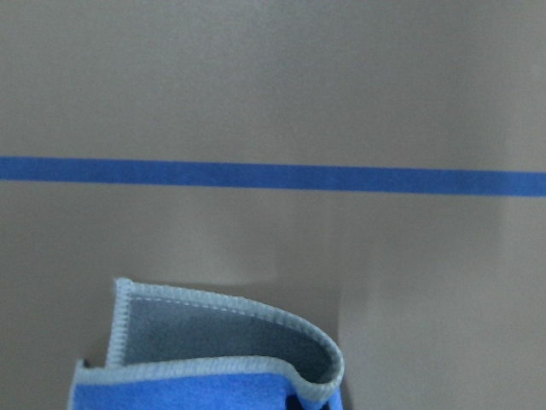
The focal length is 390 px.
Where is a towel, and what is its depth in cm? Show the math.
Pixel: (188, 348)
Endpoints: (109, 344), (334, 344)
Size in the image = 334 − 109 = 225 px
Physical size ≈ 9.5 cm
Distance = focal length × physical size ÷ size in the image = 390 × 9.5 ÷ 225 = 16.5 cm
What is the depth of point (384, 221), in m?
0.168
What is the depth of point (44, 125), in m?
0.165
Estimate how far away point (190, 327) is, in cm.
16.5
